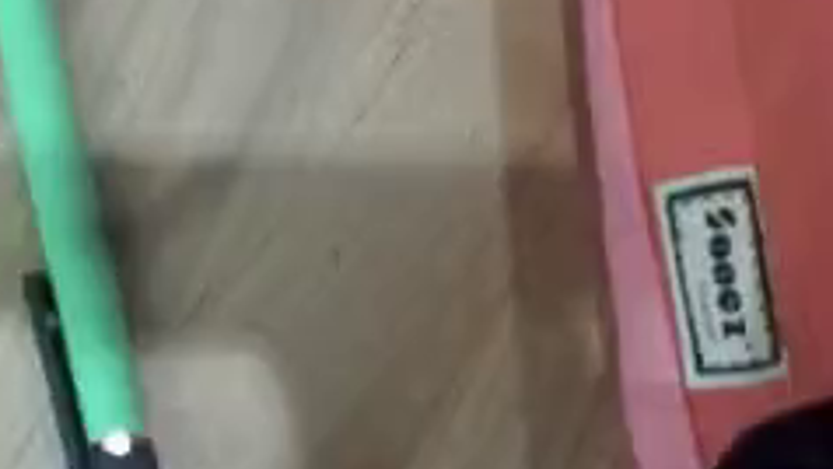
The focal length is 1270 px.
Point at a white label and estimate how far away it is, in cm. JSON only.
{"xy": [708, 204], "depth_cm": 20.8}
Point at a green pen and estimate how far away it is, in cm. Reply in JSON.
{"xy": [78, 320], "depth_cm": 21.6}
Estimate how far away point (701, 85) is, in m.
0.207
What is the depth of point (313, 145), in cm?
23.7
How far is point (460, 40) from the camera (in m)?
0.245
